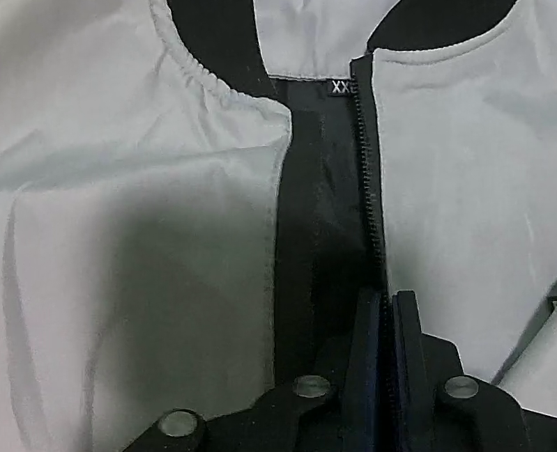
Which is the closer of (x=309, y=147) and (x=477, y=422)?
(x=477, y=422)

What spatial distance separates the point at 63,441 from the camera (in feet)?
0.309

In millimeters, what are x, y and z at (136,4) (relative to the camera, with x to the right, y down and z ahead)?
(-56, -77, 138)

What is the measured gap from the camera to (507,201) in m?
0.144

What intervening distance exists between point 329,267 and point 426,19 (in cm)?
11.2

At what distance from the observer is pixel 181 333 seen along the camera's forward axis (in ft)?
0.354

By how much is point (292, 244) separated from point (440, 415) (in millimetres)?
64

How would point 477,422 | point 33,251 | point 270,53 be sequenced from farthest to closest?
point 270,53 > point 33,251 > point 477,422

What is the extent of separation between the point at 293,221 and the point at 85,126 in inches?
2.77

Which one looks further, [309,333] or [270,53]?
[270,53]

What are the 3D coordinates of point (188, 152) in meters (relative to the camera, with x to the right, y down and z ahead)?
(-0.027, -0.021, 0.124)

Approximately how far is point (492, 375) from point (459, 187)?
2.61 inches

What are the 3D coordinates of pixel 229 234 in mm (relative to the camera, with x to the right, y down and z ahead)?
(-13, 2, 117)

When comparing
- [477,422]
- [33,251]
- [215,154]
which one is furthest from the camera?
[215,154]

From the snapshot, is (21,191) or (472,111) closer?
(21,191)

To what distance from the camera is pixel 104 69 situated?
128 millimetres

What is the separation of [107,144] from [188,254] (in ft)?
0.137

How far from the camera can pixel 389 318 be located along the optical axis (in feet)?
0.370

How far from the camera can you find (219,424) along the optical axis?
0.074m

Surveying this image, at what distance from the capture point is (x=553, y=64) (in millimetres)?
172

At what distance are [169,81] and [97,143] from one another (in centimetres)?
3.1

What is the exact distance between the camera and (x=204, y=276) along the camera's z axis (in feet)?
0.370

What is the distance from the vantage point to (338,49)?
15.2 centimetres
